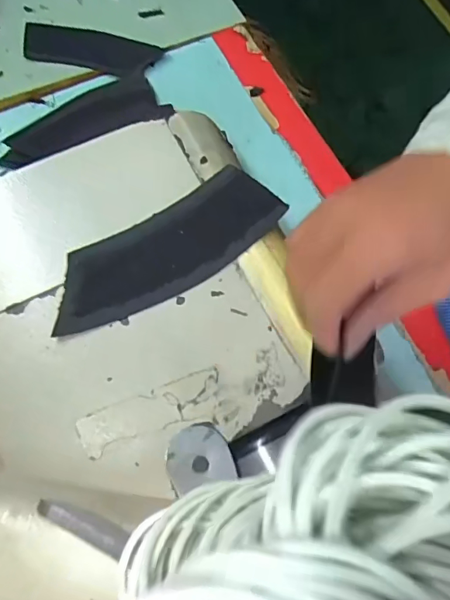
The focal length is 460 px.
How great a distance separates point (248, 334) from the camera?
27.5 centimetres

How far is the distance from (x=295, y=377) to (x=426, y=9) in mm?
1732

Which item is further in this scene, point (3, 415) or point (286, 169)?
point (286, 169)

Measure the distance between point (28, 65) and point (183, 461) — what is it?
1.580 feet

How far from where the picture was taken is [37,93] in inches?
19.85

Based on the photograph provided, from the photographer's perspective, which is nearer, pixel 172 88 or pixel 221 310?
pixel 221 310

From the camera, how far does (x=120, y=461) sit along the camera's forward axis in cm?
25.1

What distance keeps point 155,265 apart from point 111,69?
34.8cm

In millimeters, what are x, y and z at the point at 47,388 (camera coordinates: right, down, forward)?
(-102, 51, 263)

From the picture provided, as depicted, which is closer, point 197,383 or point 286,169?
point 197,383

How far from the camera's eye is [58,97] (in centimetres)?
50.9

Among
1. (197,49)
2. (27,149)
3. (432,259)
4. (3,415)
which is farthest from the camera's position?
(197,49)

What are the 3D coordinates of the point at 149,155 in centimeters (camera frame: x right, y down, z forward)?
(-5.7, -10.8, 34.1)

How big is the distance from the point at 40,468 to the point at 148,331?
0.310 feet

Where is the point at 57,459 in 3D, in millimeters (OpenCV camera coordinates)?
(-92, 87, 249)

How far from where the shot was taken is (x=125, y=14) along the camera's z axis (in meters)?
0.544

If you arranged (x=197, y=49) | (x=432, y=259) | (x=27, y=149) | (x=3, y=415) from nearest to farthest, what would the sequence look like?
(x=432, y=259) < (x=3, y=415) < (x=27, y=149) < (x=197, y=49)

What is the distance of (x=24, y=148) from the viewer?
0.470m

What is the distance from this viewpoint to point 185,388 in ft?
0.868

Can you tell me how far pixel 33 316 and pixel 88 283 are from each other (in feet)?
0.123

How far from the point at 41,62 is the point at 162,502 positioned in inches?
19.37

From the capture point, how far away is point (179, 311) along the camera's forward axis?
0.919 feet

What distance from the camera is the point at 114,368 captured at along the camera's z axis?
0.268 m
